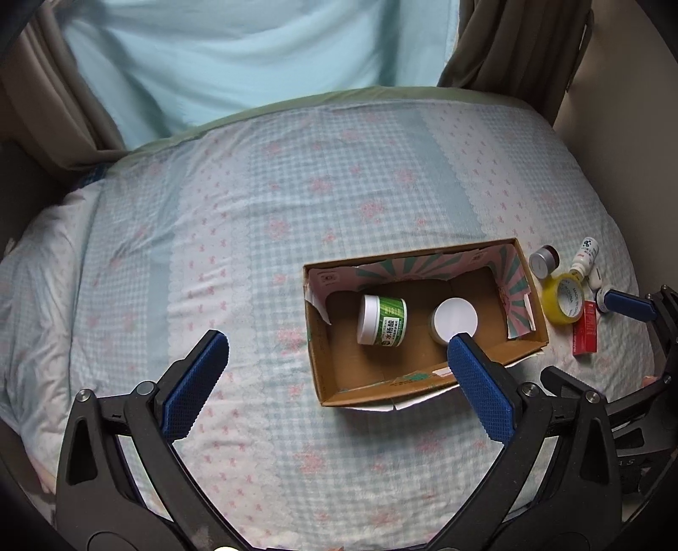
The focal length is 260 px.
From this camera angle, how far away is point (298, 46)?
61.6cm

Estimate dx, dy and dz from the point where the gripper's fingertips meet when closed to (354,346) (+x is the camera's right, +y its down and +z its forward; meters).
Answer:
(0.023, 0.093, 0.237)

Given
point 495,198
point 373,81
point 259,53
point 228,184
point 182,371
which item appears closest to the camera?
point 182,371

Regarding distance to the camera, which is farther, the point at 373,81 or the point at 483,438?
the point at 373,81

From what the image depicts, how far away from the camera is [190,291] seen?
419mm

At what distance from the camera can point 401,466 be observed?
0.29 meters

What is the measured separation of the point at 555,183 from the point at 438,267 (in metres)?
0.46

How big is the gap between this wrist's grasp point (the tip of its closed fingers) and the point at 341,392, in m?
0.25

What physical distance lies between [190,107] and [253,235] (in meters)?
0.71

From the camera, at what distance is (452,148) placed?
0.51 metres

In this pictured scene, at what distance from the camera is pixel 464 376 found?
91 mm

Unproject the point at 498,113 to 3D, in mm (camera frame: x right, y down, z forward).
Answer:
(463, -421, 561)

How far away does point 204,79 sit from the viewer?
64.3 cm

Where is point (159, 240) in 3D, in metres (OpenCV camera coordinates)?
(-0.385, -0.040, 0.466)

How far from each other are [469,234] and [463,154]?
21.0 cm

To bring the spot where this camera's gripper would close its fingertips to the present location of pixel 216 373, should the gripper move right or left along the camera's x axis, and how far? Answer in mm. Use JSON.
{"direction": "left", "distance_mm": 53}

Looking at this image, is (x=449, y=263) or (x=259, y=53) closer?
(x=449, y=263)

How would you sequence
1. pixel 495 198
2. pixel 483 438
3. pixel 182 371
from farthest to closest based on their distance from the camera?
pixel 495 198
pixel 483 438
pixel 182 371

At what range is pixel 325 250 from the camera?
1.426ft

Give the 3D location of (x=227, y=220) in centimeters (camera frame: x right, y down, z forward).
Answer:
(-21.6, -7.6, 47.1)

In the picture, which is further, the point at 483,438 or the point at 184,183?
the point at 184,183

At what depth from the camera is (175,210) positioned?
19.39 inches

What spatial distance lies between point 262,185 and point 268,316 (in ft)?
0.87

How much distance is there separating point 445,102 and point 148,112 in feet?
3.42

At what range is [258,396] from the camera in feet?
1.13

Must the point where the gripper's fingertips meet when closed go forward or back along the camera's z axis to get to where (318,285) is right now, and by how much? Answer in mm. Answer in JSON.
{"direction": "forward", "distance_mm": 227}

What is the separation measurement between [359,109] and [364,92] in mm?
99
